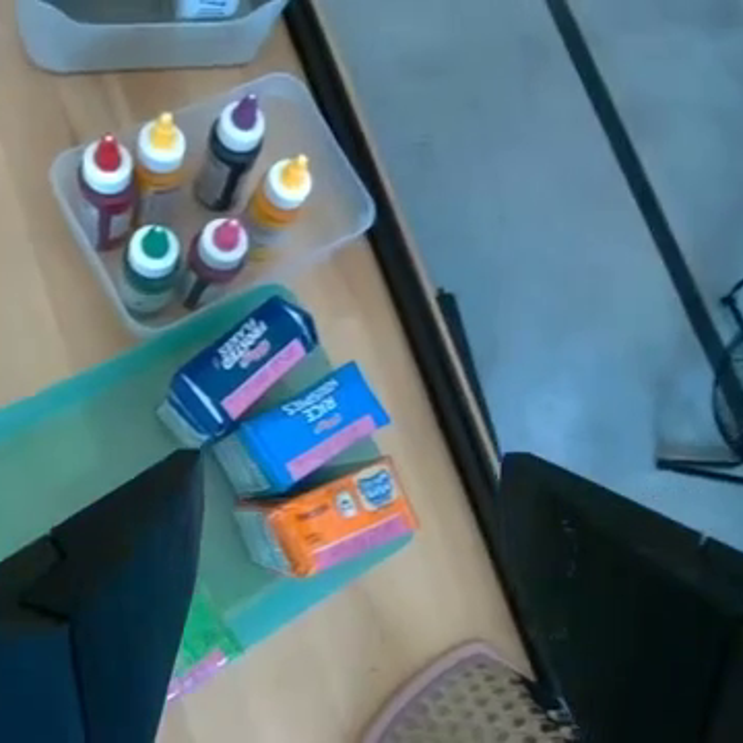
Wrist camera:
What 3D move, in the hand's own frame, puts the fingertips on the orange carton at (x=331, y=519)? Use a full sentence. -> The fingertips will meet the orange carton at (x=331, y=519) after a gripper-frame move of 0.7 centimeters to the right, 13.7 centimeters down and 19.7 centimeters forward.
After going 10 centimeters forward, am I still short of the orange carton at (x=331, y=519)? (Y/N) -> Y
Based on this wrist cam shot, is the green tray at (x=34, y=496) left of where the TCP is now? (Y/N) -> Y
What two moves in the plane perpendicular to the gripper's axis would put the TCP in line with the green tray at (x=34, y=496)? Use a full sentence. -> The sideways and vertical offset from the gripper's axis to the green tray at (x=34, y=496) is 17.6 centimeters to the left and 16.9 centimeters down.
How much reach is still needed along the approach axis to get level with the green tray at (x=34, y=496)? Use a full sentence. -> The approach-axis offset between the TCP and the green tray at (x=34, y=496) is 27.0 centimeters.
